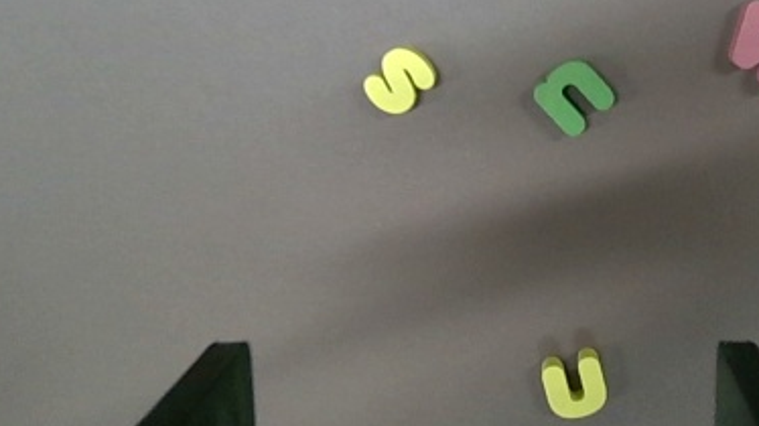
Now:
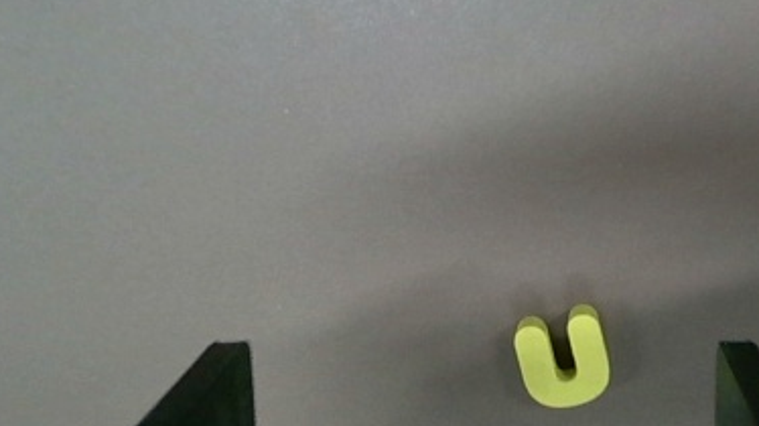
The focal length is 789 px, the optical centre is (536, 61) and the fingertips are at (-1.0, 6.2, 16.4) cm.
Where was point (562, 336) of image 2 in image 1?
[573, 370]
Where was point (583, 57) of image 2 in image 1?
[587, 185]
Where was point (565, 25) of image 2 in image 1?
[574, 163]
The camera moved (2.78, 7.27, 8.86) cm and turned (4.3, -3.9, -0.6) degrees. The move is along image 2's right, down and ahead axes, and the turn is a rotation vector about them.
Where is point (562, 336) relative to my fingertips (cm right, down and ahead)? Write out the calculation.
Same point in image 1: (573, 370)
Lens distortion: small
With the camera's turn undone = (573, 370) rotated by (-4.3, 3.9, 0.6) degrees = (626, 443)
Shift in y = 443 − 336 = 107 px
Pixels from centre = 443 − 61 = 382 px
Depth = (focal length × move down − pixels from centre × move ahead) ÷ shift = (789 × 7.27 − 382 × 8.86) ÷ 107 = (5736.03 − 3384.52) ÷ 107 = 2351.51 ÷ 107 = 22.0 cm
Right of the camera = (x − centre x) × depth ÷ focal length = (562 − 536) × 22.0 ÷ 789 = 0.7 cm
Down from the camera = (y − centre y) × depth ÷ focal length = (336 − 61) × 22.0 ÷ 789 = 7.7 cm
From the fingertips = (right, down, depth) − fingertips = (0.7, 7.7, 22.0) − (-1.0, 6.2, 16.4) = (1.7, 1.5, 5.6) cm
Between the fingers? no
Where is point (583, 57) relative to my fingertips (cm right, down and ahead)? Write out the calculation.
Same point in image 1: (587, 185)
Lens distortion: small
With the camera's turn undone = (587, 185) rotated by (-4.3, 3.9, 0.6) degrees = (641, 248)
Shift in y = 248 − 57 = 191 px
Pixels from centre = 248 − 61 = 187 px
Depth = (focal length × move down − pixels from centre × move ahead) ÷ shift = (789 × 7.27 − 187 × 8.86) ÷ 191 = (5736.03 − 1656.82) ÷ 191 = 4079.21 ÷ 191 = 21.4 cm
Right of the camera = (x − centre x) × depth ÷ focal length = (583 − 536) × 21.4 ÷ 789 = 1.3 cm
Down from the camera = (y − centre y) × depth ÷ focal length = (57 − 61) × 21.4 ÷ 789 = -0.1 cm
From the fingertips = (right, down, depth) − fingertips = (1.3, -0.1, 21.4) − (-1.0, 6.2, 16.4) = (2.3, -6.3, 5.0) cm
Between the fingers? no
